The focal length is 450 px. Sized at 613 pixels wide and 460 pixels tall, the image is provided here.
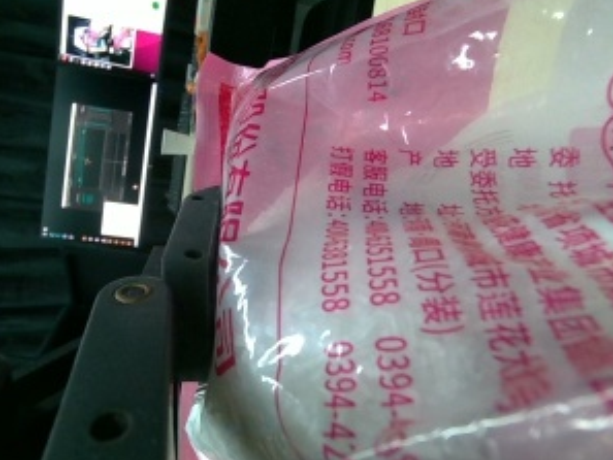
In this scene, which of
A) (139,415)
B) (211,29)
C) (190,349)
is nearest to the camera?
(139,415)

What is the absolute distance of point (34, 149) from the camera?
69.45 inches

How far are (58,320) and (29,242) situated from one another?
36.8 cm

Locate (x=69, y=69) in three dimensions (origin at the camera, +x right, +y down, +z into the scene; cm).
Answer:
(-85.2, -58.0, 151.6)

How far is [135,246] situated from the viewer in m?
1.673

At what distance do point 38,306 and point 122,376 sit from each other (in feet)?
7.151

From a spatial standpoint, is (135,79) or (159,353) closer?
(159,353)

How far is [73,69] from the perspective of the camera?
1.519 meters

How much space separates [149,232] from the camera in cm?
168.5

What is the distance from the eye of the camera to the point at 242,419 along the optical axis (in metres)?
0.073

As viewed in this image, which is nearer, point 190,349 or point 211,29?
point 190,349

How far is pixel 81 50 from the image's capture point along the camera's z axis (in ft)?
5.000

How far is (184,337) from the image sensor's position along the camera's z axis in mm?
79

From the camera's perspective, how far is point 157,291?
75 mm

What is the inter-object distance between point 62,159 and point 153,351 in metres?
1.743

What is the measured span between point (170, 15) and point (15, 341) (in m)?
1.537

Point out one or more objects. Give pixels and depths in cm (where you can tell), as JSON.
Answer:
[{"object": "bag", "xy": [463, 234]}, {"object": "lit monitor", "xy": [102, 151], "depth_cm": 157.9}]

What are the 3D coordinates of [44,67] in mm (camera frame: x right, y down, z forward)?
(-1071, -669, 1713)
